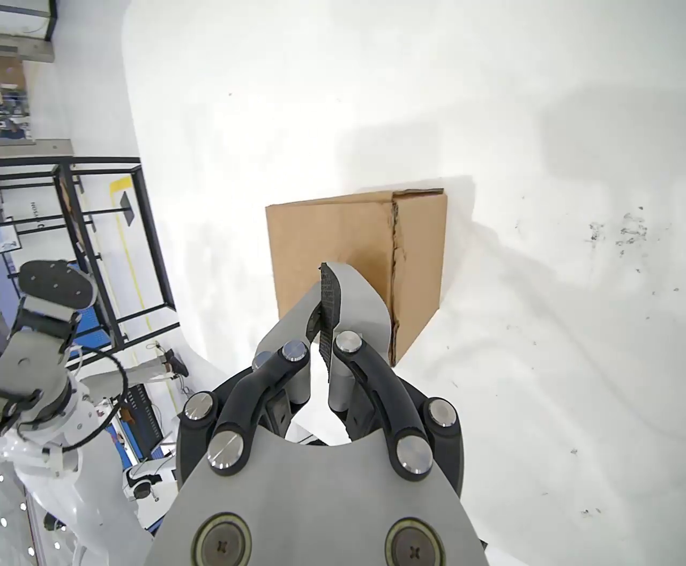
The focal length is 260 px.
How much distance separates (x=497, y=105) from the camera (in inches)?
5.20

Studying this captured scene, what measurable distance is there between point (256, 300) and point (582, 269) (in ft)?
1.034

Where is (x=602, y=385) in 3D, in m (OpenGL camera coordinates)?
(0.158, -0.060, -0.135)

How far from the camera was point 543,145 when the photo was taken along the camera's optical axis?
0.410 feet

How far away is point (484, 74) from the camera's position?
13.1 cm

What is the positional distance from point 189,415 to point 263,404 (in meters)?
0.020

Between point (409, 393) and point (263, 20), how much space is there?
300 mm

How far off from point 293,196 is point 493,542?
0.362m

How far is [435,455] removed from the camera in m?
0.062

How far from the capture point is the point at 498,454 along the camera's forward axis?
0.612 ft

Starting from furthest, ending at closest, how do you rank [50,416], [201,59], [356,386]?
1. [201,59]
2. [50,416]
3. [356,386]

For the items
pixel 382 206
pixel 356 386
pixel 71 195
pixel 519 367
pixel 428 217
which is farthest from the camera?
pixel 71 195

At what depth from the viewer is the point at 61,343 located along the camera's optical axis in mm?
227

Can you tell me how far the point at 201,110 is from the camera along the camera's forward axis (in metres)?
0.296

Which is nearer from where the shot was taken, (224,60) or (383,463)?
(383,463)

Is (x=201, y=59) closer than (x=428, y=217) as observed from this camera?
No

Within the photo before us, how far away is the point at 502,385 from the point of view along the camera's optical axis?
0.567 ft

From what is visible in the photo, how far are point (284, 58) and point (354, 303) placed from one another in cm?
22.9

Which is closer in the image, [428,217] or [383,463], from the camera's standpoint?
[383,463]

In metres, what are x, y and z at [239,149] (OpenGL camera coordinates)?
(-0.096, 0.141, -0.275)

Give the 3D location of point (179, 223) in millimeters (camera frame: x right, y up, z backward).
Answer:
(-238, 91, -411)

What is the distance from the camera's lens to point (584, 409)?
5.66 inches

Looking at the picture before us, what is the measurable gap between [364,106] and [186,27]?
0.860 feet
